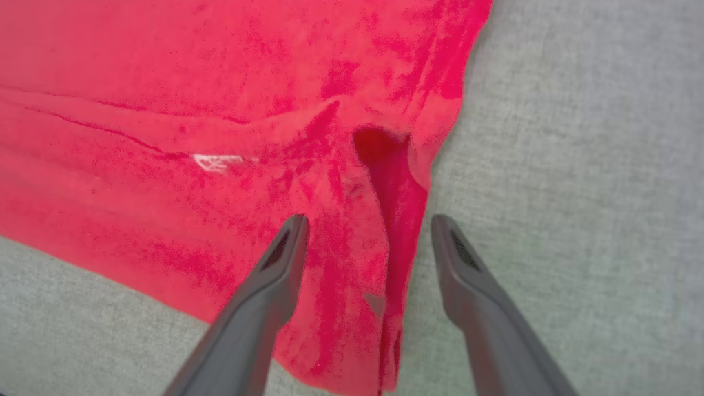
how far away is the spot at 407,47 from the camera in this shot
Reply in plain English. The estimated depth of the spot at 407,47 from the camera is 5.0 inches.
Calculate the distance from the spot at 271,330 to the spot at 397,224. Reply in plain English. The 3D distance between the spot at 271,330 and the spot at 397,224 comes to 2.3 inches.
Which object has the greater depth, the spot at 35,376 or the spot at 397,224? Reply in plain English. Comparing how far the spot at 35,376 and the spot at 397,224 are from the camera, the farther is the spot at 35,376.
Give the depth of the spot at 286,148 relative to the camera. Reply in plain English. The spot at 286,148 sits 5.0 inches from the camera.
Depth of the spot at 271,330 from the viewer? Reply in plain English. Along the camera's viewing axis, the spot at 271,330 is 3.0 inches out.
Give me the range from the camera to the spot at 345,359. Reply in plain English. The scene depth at the spot at 345,359 is 4.7 inches.
